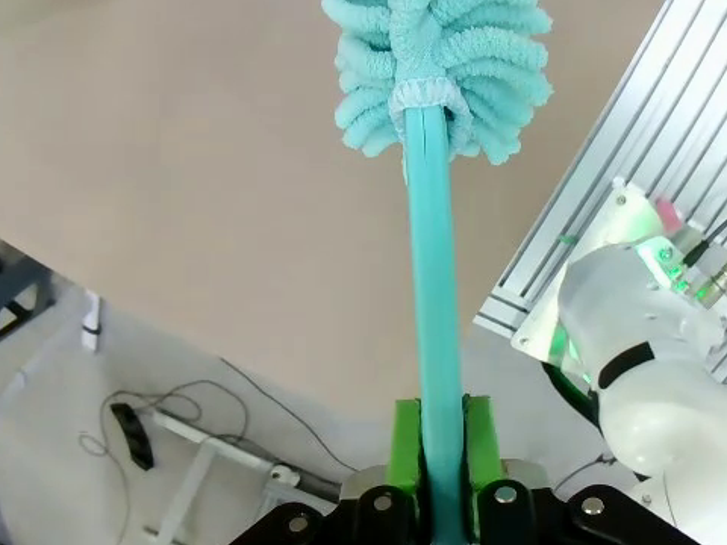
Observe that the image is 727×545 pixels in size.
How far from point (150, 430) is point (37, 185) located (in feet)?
5.82

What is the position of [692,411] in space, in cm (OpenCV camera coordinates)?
(24.2, 10.4, 34.8)

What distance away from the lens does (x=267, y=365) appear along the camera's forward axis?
564 millimetres

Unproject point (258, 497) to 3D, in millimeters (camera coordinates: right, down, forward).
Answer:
(-438, 907, 2083)

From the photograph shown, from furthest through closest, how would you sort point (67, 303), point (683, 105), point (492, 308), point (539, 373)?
1. point (67, 303)
2. point (539, 373)
3. point (492, 308)
4. point (683, 105)

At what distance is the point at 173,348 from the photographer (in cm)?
179.8

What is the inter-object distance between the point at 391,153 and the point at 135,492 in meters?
2.46

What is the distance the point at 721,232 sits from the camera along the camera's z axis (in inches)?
21.16

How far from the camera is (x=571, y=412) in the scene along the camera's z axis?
1.60 meters

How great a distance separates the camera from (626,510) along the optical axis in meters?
0.09

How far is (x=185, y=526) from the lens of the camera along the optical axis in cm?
235.4

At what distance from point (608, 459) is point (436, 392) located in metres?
1.85

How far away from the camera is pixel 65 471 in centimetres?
238.8

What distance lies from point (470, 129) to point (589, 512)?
0.296 ft

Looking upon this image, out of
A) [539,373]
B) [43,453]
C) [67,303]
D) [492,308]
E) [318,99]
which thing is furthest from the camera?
[43,453]

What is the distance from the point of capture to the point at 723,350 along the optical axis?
0.61m

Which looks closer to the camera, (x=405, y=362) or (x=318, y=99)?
(x=318, y=99)

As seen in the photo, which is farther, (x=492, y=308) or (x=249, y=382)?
(x=249, y=382)

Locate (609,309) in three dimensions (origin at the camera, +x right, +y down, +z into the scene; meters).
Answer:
(0.240, 0.037, 0.500)

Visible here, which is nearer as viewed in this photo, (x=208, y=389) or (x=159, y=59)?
(x=159, y=59)

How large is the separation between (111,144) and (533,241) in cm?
45.5

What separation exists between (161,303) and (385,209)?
264mm

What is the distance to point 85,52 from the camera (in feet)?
1.42
